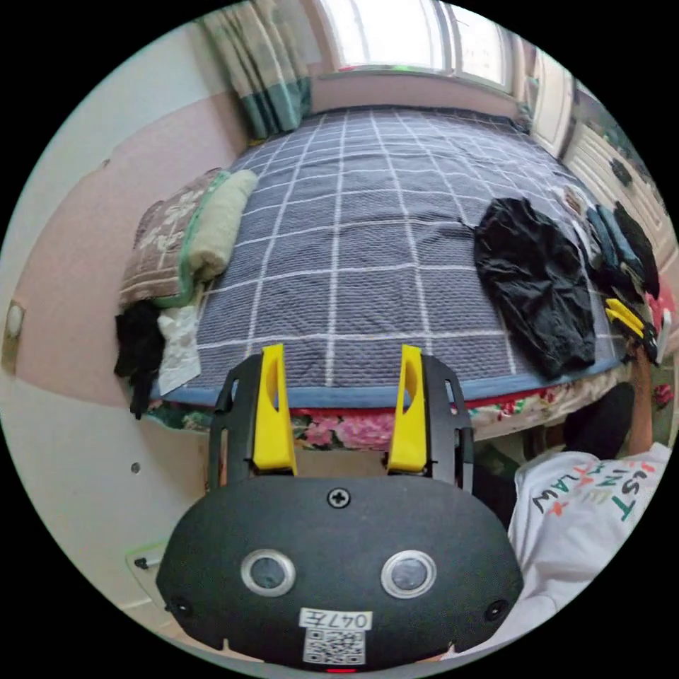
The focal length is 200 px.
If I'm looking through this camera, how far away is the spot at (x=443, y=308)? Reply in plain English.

Its depth is about 14.2 inches.

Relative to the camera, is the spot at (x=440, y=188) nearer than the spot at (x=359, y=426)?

Nope

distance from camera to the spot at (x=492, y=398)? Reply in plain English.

Close to 11.7 inches.

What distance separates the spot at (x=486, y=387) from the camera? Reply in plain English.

About 11.9 inches from the camera.

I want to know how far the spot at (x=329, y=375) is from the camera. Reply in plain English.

I'd estimate 13.6 inches.

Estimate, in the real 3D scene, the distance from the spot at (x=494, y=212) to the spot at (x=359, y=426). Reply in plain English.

Around 22.1 inches, point to point.

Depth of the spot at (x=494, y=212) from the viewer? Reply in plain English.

Approximately 12.7 inches.

